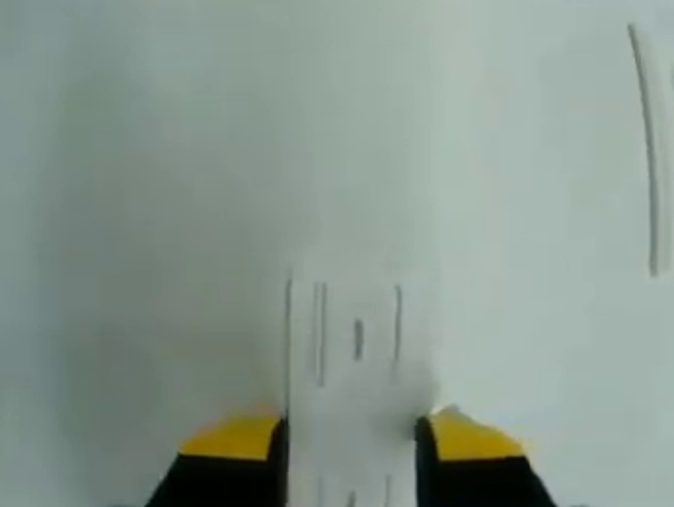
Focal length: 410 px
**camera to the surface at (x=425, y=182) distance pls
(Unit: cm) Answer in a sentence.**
The surface at (x=425, y=182) has a depth from the camera of 12.4 centimeters.

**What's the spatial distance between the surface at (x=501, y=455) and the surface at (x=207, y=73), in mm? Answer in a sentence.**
As the crow flies, the surface at (x=501, y=455) to the surface at (x=207, y=73) is 142 millimeters.

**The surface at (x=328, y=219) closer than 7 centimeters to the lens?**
No.

